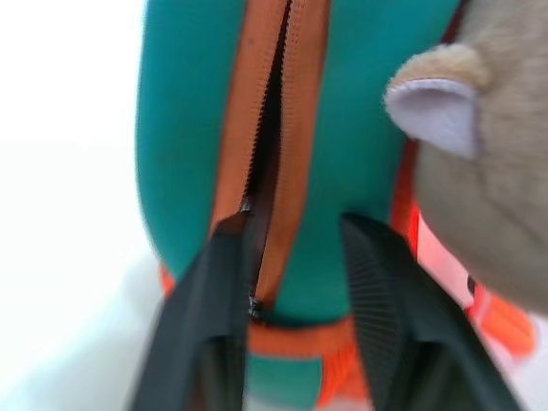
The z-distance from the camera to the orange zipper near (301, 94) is 7.9 centimetres.
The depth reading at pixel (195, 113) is 8.8 centimetres.
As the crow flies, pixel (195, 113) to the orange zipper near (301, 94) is 2.6 centimetres.
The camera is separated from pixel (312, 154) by 8.5 centimetres.
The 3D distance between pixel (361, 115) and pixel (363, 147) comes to 0.8 centimetres.
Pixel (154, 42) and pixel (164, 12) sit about 0.7 centimetres from each other.
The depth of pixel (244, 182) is 9.7 centimetres.
